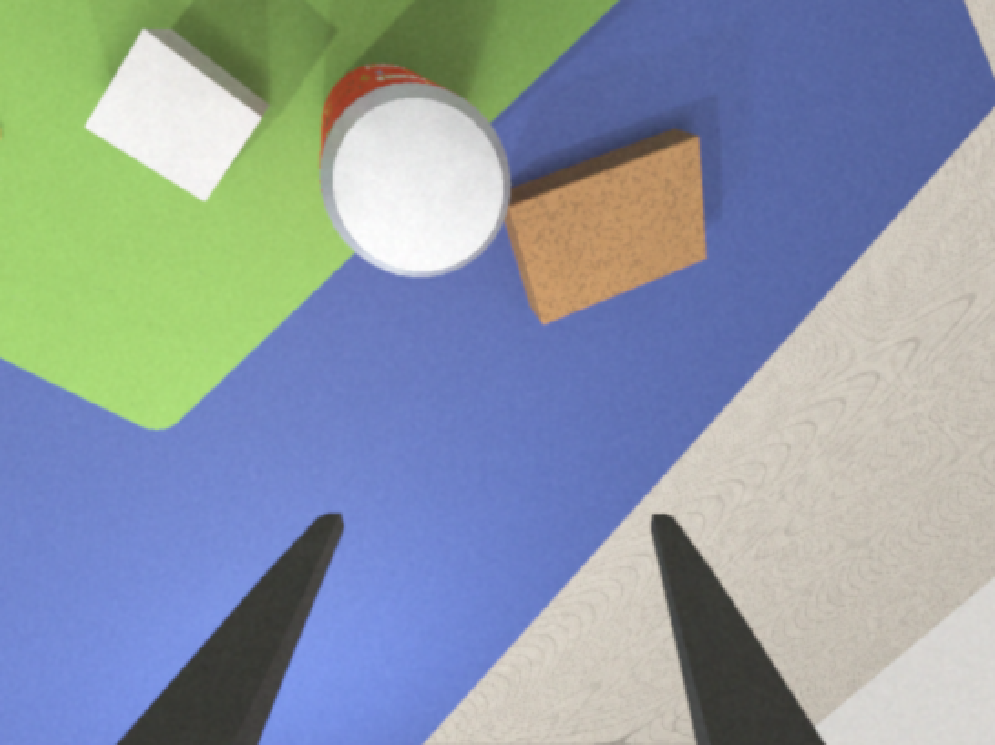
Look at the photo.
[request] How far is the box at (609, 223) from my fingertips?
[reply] About 9.5 in.
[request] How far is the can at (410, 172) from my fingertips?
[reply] About 4.9 in.
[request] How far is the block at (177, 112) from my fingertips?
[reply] About 8.5 in.
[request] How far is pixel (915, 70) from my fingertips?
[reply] About 17.2 in.
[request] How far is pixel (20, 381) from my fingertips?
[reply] About 12.6 in.
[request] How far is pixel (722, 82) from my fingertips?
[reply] About 12.6 in.
